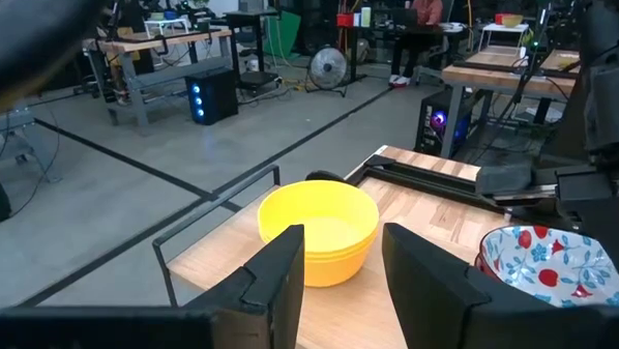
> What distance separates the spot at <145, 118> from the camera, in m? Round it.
3.23 m.
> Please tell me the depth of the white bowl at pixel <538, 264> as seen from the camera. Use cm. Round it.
28 cm.
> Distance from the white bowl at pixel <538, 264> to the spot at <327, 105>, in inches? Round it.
149 in.
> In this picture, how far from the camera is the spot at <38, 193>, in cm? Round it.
240 cm.
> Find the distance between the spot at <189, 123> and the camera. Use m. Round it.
3.50 m.
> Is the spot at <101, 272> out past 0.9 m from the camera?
Yes.
